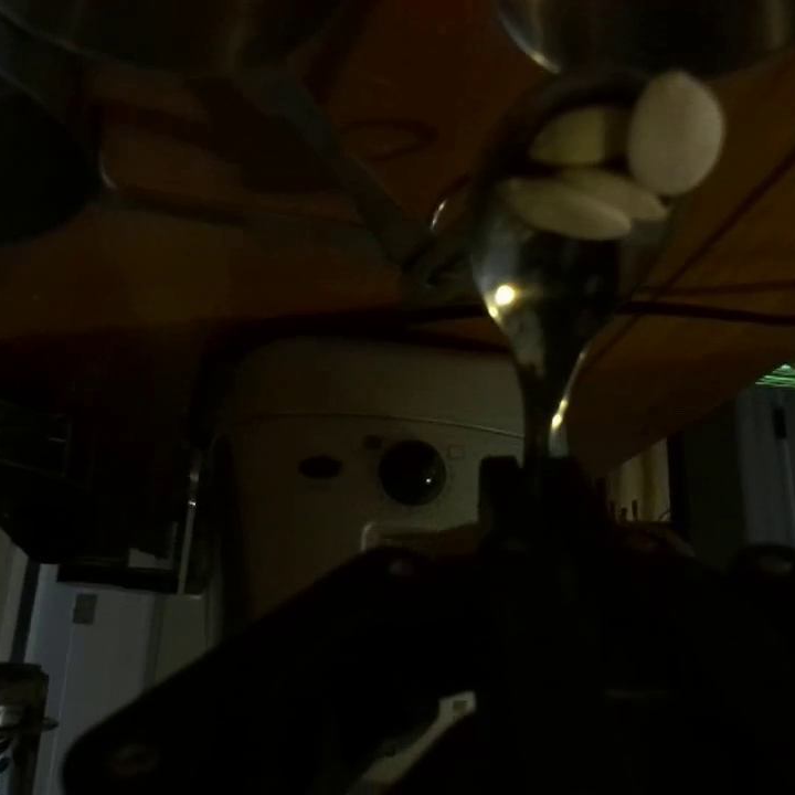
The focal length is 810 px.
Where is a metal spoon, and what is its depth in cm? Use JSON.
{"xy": [548, 277], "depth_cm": 14.1}
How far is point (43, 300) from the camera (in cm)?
32.2
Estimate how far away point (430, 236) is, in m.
0.20
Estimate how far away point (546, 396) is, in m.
0.15
